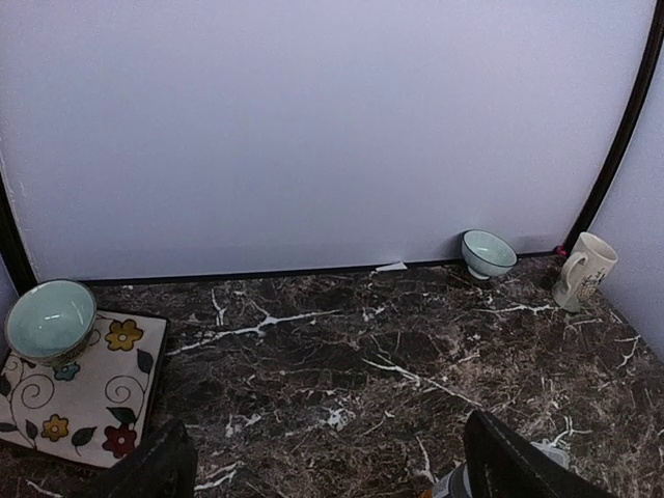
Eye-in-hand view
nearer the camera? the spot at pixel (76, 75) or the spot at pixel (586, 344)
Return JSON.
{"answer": "spot at pixel (76, 75)"}

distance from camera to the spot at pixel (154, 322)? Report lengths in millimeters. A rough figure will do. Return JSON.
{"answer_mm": 407}

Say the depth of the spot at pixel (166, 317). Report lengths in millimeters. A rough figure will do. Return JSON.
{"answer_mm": 415}

